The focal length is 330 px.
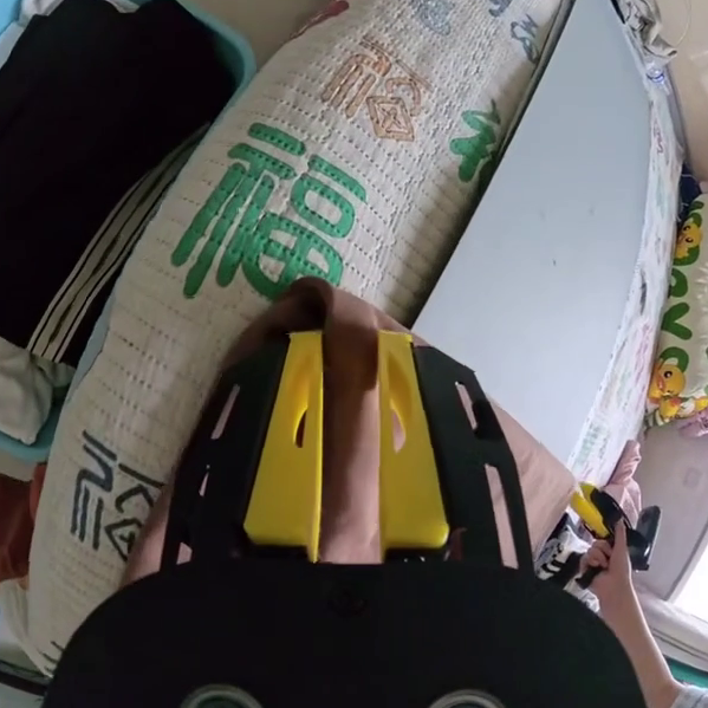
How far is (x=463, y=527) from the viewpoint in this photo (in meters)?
0.061

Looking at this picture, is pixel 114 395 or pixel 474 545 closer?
pixel 474 545

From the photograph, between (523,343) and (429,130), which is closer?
(429,130)

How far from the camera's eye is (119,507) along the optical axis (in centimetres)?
15.4

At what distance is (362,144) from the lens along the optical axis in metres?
0.188

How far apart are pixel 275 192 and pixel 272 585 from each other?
181mm

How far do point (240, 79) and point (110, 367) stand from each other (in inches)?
13.98

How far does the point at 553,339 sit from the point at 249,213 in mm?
339

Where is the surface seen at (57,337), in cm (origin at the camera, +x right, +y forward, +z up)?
(-31.1, 26.6, 1.6)

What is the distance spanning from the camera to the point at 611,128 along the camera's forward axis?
38.6 centimetres

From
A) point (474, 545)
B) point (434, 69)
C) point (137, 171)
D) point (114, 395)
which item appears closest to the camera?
point (474, 545)

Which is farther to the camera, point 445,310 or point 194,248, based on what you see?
point 445,310

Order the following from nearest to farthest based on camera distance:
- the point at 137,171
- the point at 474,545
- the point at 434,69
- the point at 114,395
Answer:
1. the point at 474,545
2. the point at 114,395
3. the point at 434,69
4. the point at 137,171

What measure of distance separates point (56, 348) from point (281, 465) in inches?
14.04

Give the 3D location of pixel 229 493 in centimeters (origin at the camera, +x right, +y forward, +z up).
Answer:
(-2.8, 6.7, -3.1)

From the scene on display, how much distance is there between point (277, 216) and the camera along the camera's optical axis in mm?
172

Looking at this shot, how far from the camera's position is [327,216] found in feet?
0.602

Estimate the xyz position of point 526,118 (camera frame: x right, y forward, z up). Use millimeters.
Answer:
(166, 246, 224)

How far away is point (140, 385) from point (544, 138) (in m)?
0.406

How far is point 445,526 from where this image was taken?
6.2 cm

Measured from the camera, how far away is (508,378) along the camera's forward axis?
30.0 cm

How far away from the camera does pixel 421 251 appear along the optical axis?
0.749ft
